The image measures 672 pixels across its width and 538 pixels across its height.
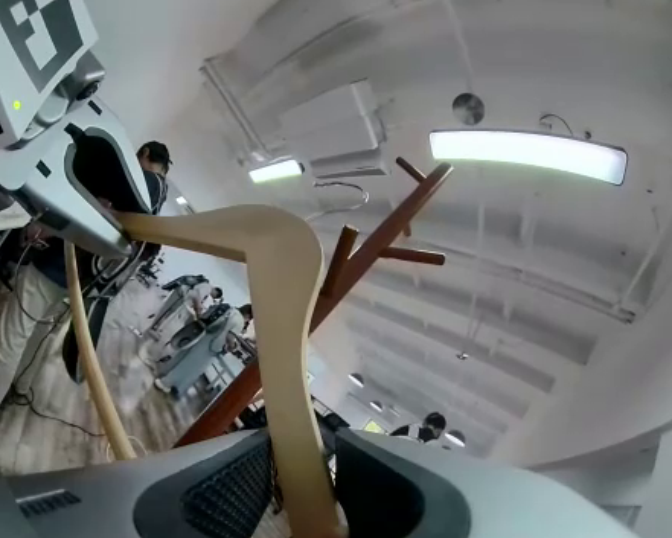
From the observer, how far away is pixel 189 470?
1.89 inches

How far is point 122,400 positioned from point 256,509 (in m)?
2.290

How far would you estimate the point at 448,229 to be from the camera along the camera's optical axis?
2.467 meters

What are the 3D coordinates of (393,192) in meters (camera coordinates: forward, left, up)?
(2.645, -0.663, 0.880)

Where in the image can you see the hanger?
[285, 336]

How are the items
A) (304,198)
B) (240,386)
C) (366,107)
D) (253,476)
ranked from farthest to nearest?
(304,198)
(366,107)
(240,386)
(253,476)

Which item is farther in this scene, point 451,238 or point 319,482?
point 451,238

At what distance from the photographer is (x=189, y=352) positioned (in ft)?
7.267

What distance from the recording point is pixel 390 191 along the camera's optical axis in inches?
104.65

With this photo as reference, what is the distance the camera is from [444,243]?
101.60 inches

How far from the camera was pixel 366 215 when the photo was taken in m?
3.136

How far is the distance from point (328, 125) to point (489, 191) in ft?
4.897

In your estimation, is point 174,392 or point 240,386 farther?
point 174,392

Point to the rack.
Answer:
(360, 252)

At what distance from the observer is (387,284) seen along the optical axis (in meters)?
4.046

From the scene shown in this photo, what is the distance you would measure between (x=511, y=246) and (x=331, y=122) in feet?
6.475

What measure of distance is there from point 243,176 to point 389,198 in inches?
99.33

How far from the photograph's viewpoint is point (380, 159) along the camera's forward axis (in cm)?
172.4

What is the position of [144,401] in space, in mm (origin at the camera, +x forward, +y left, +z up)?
(1470, 1775, -1161)
